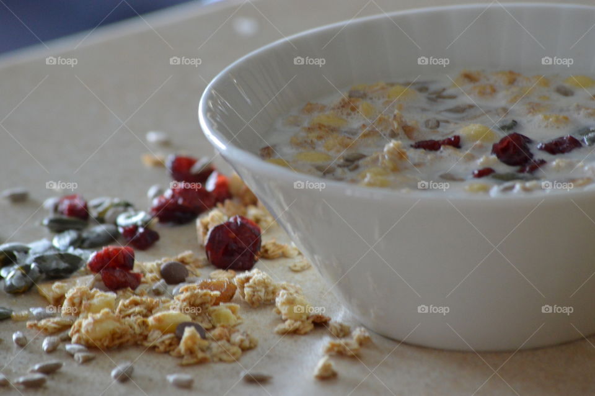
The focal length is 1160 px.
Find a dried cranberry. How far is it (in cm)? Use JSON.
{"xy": [233, 244], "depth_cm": 28.6}
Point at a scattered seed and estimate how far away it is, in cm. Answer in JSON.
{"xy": [63, 223], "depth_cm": 31.4}
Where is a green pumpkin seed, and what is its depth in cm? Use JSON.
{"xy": [58, 264], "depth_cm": 28.7}
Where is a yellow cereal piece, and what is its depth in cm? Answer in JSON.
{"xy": [167, 321], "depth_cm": 25.7}
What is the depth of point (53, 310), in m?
0.27
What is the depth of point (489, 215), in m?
0.22
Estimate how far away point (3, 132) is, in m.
0.38
